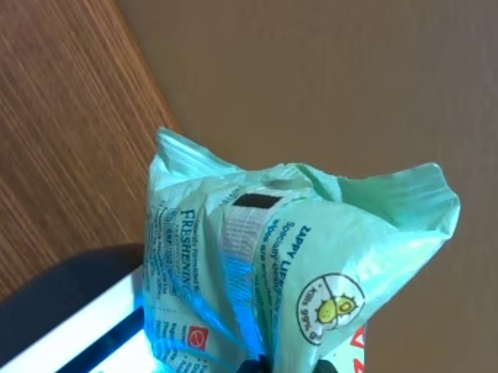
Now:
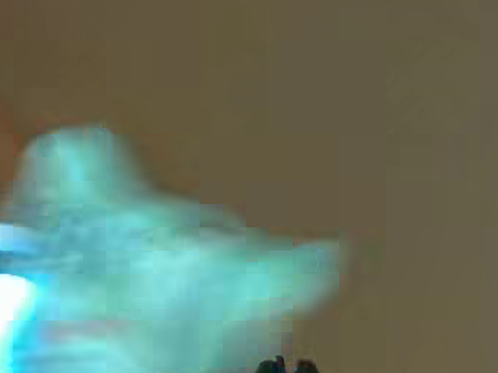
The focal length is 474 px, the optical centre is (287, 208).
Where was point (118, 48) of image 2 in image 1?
[295, 93]
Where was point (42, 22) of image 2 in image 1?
[232, 62]
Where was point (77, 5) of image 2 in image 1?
[267, 51]
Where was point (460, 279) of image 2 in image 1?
out of view
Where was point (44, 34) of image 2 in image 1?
[230, 72]
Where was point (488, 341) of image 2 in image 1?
out of view
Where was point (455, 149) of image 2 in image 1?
out of view
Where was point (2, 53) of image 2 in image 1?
[189, 84]
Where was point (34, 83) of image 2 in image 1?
[209, 114]
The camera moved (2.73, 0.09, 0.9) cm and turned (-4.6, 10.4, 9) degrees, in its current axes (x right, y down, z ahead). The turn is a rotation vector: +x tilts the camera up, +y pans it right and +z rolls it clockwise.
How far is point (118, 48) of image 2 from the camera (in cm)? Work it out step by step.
In image 1: (295, 93)
Lens distortion: small
Corrected for the turn = (295, 93) rotated by (4.6, -10.4, -9) degrees = (186, 57)
Disparity in x = 186 - 118 = 68 px
Pixels from centre = 186 - 287 = -101 px
Depth = (focal length * move right - pixels from centre * move ahead) / disparity = (474 * 2.73 - (-101) * 0.9) / 68 = (1294.02 - (-90.9)) / 68 = 1384.92 / 68 = 20.4 cm
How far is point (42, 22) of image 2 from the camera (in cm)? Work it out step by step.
In image 1: (232, 62)
Lens distortion: small
Corrected for the turn = (232, 62) rotated by (4.6, -10.4, -9) degrees = (112, 30)
Disparity in x = 112 - 42 = 70 px
Pixels from centre = 112 - 287 = -175 px
Depth = (focal length * move right - pixels from centre * move ahead) / disparity = (474 * 2.73 - (-175) * 0.9) / 70 = (1294.02 - (-157.5)) / 70 = 1451.52 / 70 = 20.7 cm
